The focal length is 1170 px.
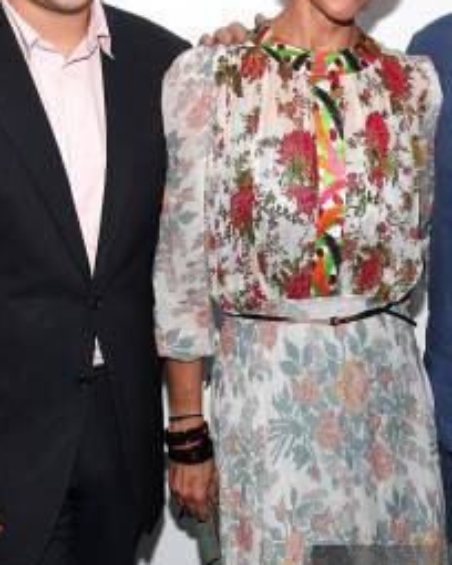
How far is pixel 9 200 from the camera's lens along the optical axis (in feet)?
6.00

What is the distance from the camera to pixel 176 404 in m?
2.08

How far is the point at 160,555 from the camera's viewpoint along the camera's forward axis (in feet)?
8.71

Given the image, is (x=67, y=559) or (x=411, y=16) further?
(x=411, y=16)

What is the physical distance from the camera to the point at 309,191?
193 cm

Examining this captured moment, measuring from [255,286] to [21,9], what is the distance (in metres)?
0.57

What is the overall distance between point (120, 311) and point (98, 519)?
38 centimetres

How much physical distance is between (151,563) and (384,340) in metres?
0.95

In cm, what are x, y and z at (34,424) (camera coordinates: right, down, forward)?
(-31, 23, 193)

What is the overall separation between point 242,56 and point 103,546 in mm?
880

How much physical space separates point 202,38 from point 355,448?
0.76 meters

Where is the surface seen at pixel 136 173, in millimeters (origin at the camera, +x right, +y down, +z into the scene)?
(-143, -173, 1935)

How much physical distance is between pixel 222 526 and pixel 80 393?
361 millimetres

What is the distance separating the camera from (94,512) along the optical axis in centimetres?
203

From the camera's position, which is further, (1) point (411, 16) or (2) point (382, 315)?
(1) point (411, 16)

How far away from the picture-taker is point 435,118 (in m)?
2.08

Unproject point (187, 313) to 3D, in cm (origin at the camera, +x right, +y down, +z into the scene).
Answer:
(-7, 5, 201)

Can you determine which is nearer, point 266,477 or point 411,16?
point 266,477

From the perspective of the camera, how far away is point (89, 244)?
1.93 meters

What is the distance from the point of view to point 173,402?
2.07 metres

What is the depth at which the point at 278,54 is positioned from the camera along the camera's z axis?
1.97 metres
